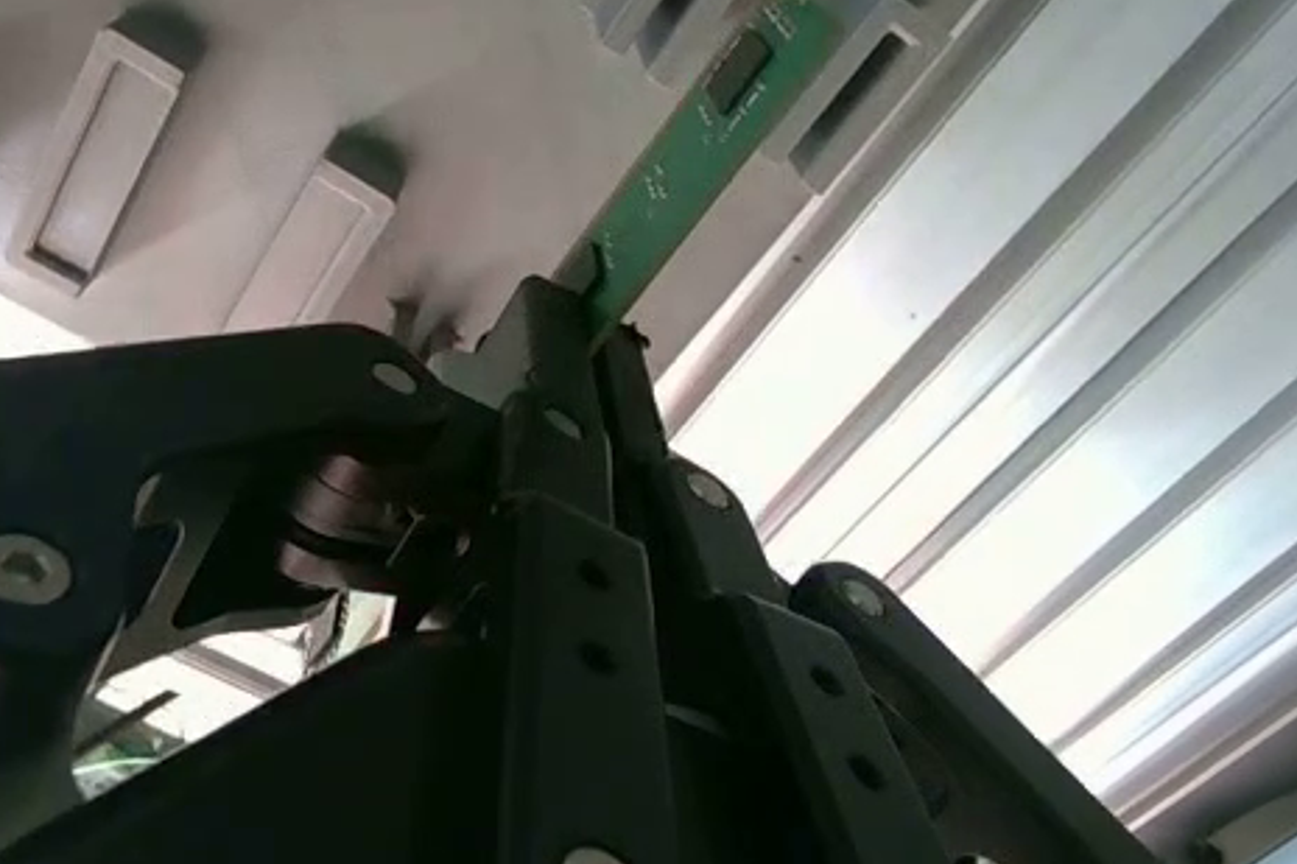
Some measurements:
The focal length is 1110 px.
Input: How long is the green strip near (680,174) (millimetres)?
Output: 50 mm
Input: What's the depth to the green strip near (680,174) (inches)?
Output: 6.2 in
